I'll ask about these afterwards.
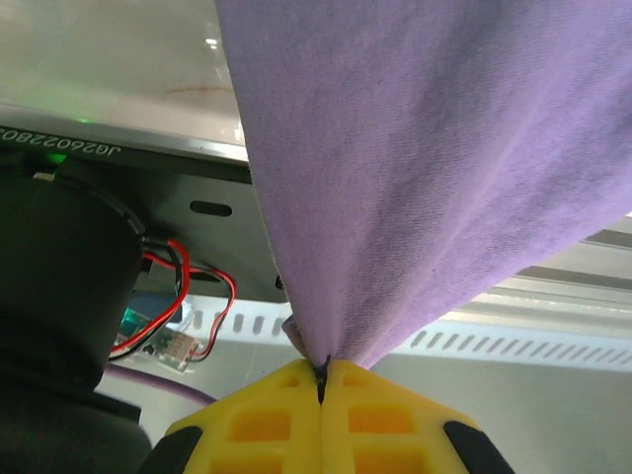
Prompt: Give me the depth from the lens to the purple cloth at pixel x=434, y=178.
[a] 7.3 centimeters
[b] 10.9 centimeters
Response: [b] 10.9 centimeters

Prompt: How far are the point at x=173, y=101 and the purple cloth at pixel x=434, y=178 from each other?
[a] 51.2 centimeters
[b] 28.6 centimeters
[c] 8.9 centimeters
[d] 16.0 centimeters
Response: [c] 8.9 centimeters

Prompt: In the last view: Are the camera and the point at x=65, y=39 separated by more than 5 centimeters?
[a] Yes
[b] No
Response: [a] Yes

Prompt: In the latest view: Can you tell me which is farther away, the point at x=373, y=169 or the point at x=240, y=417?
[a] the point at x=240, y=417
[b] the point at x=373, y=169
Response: [b] the point at x=373, y=169

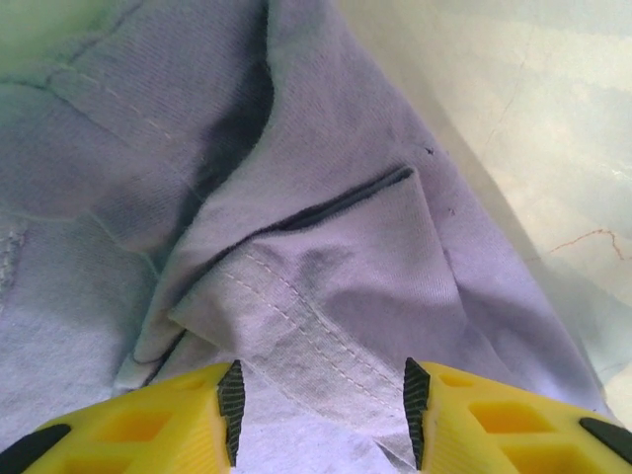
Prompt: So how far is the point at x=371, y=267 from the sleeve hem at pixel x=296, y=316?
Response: 2.2 centimeters

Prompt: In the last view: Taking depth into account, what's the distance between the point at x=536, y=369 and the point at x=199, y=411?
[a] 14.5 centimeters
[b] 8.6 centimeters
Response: [a] 14.5 centimeters

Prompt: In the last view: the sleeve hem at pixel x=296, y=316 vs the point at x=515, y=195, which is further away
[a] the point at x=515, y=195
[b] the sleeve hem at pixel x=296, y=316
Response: [a] the point at x=515, y=195

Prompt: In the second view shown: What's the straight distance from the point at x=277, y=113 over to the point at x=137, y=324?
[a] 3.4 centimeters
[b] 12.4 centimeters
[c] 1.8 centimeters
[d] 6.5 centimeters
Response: [d] 6.5 centimeters

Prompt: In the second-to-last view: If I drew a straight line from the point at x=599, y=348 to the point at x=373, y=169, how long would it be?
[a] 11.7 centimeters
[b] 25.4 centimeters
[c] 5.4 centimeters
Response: [b] 25.4 centimeters

